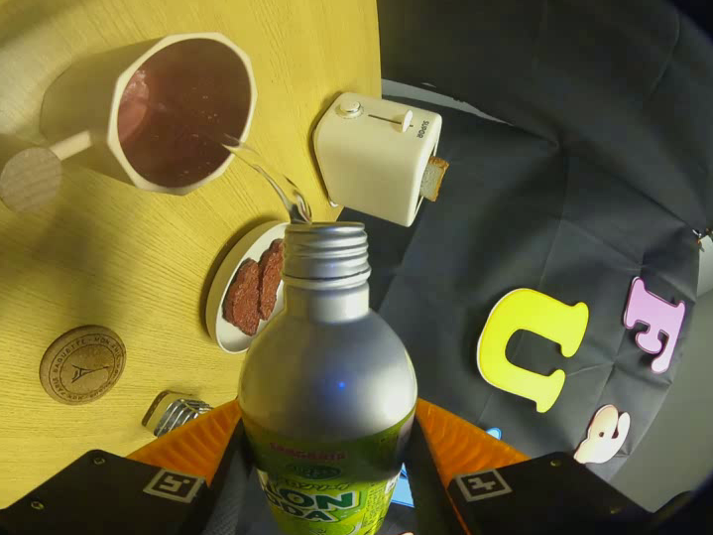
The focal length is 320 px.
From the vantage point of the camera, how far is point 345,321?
0.328 ft

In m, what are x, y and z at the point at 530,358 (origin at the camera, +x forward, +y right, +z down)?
(0.682, 0.425, 0.249)

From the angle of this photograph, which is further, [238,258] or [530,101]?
[530,101]

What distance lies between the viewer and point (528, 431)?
62.6 cm

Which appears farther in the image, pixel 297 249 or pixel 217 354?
pixel 217 354

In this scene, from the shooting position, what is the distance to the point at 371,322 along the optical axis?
0.347 feet

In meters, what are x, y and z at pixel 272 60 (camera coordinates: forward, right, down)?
(0.285, -0.089, -0.268)

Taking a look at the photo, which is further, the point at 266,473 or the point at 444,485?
the point at 266,473

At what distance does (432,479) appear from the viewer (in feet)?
0.266

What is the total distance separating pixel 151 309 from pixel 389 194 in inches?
14.70

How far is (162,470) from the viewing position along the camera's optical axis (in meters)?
0.064

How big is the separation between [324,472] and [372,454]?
18 millimetres

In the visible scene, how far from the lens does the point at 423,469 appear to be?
9.1 cm

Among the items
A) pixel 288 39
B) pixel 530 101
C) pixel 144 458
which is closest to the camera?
pixel 144 458

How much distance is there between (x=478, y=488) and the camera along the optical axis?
6.4cm

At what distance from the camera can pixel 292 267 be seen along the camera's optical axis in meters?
0.097

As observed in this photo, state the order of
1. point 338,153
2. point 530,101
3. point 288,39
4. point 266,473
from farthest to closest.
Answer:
1. point 530,101
2. point 338,153
3. point 288,39
4. point 266,473

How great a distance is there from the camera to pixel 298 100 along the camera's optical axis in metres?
0.382

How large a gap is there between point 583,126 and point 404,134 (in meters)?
0.732

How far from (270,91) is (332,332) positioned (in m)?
0.351

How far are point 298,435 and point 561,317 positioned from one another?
83.6 cm

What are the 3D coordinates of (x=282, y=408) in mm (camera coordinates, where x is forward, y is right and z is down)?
(89, -22, 49)

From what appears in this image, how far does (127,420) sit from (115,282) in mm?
209
